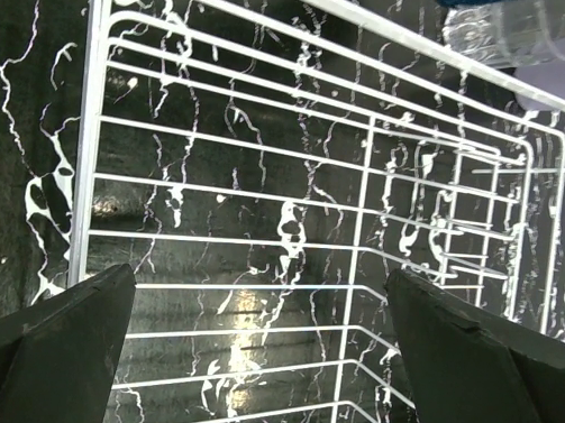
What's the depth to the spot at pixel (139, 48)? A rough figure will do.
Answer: I'd estimate 256 mm.
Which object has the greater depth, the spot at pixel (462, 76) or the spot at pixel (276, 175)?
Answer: That's the spot at pixel (462, 76).
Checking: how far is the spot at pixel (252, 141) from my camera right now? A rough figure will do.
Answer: Close to 304 mm.
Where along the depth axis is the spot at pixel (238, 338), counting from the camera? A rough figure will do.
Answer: 307 mm, roughly.
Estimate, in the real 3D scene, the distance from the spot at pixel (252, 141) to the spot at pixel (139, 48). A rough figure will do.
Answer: ~93 mm
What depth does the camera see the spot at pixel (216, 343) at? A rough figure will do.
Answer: The depth is 297 mm.
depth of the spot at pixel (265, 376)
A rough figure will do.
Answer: Depth: 321 mm.
